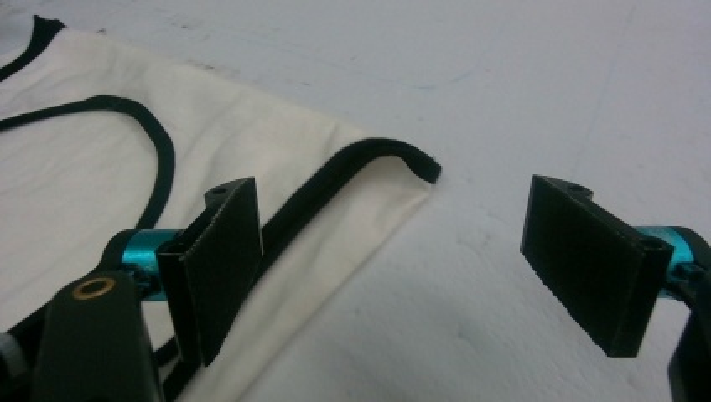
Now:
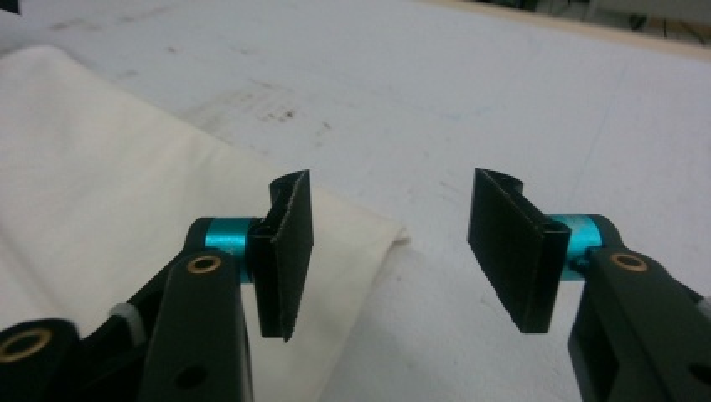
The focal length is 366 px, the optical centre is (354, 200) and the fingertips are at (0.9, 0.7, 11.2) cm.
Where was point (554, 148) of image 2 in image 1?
[550, 117]
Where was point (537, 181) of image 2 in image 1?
[530, 162]
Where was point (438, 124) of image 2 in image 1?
[410, 98]
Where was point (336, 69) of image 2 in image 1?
[289, 39]
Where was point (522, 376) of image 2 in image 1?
out of view
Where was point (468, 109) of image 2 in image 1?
[446, 76]
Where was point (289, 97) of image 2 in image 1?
[234, 81]
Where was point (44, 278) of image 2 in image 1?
out of view
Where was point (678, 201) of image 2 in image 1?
[702, 180]
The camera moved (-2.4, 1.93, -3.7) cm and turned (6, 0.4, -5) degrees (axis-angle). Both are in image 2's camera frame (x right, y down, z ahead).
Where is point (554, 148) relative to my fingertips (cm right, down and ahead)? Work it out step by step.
In image 1: (550, 117)
Lens distortion: small
Without the rotation = (550, 117) rotated by (-6, -0.4, 5) degrees = (548, 174)
Shift in y = 174 - 148 = 26 px
Pixels from centre = 174 - 200 = -26 px
Depth = (focal length × move down - pixels from centre × move ahead) / shift = (366 × 1.93 - (-26) × (-3.7)) / 26 = (706.38 - 96.2) / 26 = 610.18 / 26 = 23.5 cm
Right of the camera = (x - centre x) × depth / focal length = (554 - 354) × 23.5 / 366 = 12.8 cm
Down from the camera = (y - centre y) × depth / focal length = (148 - 200) × 23.5 / 366 = -3.3 cm
From the fingertips = (right, down, depth) - fingertips = (12.8, -3.3, 23.5) - (0.9, 0.7, 11.2) = (11.9, -4.0, 12.3) cm
Between the fingers? no
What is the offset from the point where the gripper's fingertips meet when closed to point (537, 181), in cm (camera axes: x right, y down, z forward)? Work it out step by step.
In image 1: (530, 162)
Lens distortion: small
Without the rotation = (530, 162) rotated by (-6, -0.4, 5) degrees = (527, 216)
Shift in y = 216 - 181 = 35 px
Pixels from centre = 216 - 200 = 16 px
Depth = (focal length × move down - pixels from centre × move ahead) / shift = (366 × 1.93 - 16 × (-3.7)) / 35 = (706.38 - (-59.2)) / 35 = 765.58 / 35 = 21.9 cm
Right of the camera = (x - centre x) × depth / focal length = (537 - 354) × 21.9 / 366 = 10.9 cm
Down from the camera = (y - centre y) × depth / focal length = (181 - 200) × 21.9 / 366 = -1.1 cm
From the fingertips = (right, down, depth) - fingertips = (10.9, -1.1, 21.9) - (0.9, 0.7, 11.2) = (10.0, -1.8, 10.7) cm
Between the fingers? no
